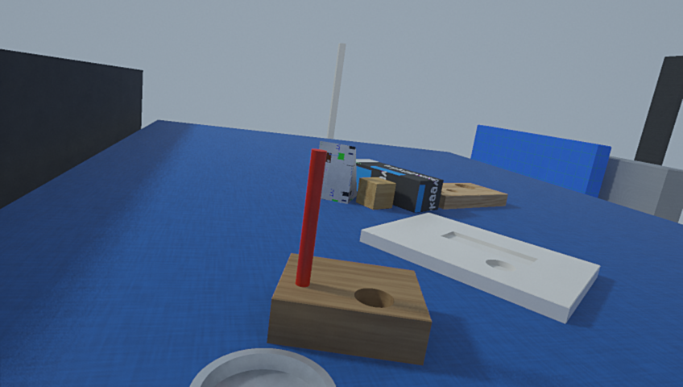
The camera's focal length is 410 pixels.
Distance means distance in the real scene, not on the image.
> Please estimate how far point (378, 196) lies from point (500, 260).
168 mm.
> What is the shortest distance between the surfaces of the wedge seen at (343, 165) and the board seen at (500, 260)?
86 mm.
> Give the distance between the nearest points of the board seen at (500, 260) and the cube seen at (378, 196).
51 mm.
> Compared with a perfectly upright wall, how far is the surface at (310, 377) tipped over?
11°.
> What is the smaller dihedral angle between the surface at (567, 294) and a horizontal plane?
0°.
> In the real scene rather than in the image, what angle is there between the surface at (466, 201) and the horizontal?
90°.
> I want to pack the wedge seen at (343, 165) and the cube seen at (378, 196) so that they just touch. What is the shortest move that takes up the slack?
7 mm.
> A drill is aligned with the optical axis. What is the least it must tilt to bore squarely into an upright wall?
13°.
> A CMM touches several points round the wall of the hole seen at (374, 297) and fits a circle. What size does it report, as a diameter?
20 mm.
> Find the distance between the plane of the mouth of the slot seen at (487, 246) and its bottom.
3 mm.
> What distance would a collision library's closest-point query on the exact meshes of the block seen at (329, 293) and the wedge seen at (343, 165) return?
227 mm.
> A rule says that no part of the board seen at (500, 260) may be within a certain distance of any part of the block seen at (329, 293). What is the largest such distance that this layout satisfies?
65 mm.
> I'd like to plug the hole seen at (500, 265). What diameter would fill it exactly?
22 mm.
